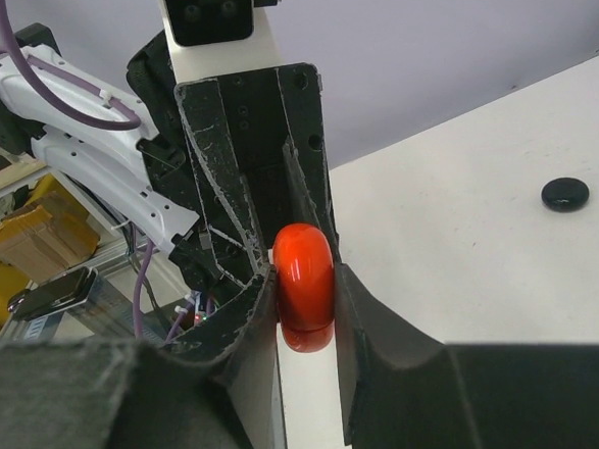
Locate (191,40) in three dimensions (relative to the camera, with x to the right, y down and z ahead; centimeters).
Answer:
(-5.6, -9.5, 20.5)

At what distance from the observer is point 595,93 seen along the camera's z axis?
59.4 cm

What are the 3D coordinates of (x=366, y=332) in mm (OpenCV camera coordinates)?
(14, 22, 83)

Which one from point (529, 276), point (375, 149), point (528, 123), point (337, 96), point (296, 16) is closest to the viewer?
point (529, 276)

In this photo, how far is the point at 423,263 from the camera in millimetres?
493

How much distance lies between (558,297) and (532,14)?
1.830ft

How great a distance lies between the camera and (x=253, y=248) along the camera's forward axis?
0.571 ft

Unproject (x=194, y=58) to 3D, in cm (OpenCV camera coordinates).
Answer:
(-5.5, -8.8, 21.0)

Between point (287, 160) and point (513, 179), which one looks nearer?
point (287, 160)

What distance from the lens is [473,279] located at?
448 millimetres

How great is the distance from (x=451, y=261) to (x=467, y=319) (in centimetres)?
8.5

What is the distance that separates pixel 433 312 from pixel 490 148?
1.004ft

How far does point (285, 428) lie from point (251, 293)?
36.0 cm

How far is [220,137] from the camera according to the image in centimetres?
19.3

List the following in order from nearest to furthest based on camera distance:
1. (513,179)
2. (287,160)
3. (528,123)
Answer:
(287,160), (513,179), (528,123)

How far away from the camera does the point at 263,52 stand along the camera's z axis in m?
0.217

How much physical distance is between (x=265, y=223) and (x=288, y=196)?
2.1 centimetres

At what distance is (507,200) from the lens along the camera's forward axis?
512 millimetres

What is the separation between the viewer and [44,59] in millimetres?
384

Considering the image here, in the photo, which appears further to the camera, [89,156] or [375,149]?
[375,149]

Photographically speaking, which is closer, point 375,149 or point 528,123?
point 528,123

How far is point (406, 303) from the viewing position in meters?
0.461

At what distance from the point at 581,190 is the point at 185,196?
0.446 metres
